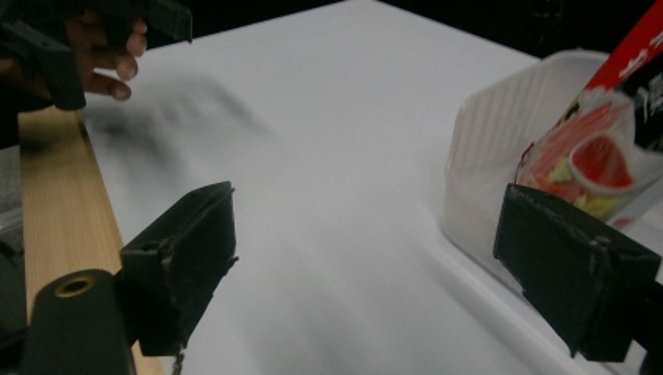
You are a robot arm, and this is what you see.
Question: How long would a straight line from the surface at (607, 188) to the surface at (579, 300) be? I need it in centimetres. Round it.
Answer: 11 centimeters.

Question: In the actual world, the surface at (360, 197) is how far from the surface at (499, 117)? I need it in centimetres. Round it.
Answer: 11 centimeters.

Question: How far does the camera sit from the surface at (53, 71)? I need it in centimetres. Round it.
Answer: 19 centimeters.

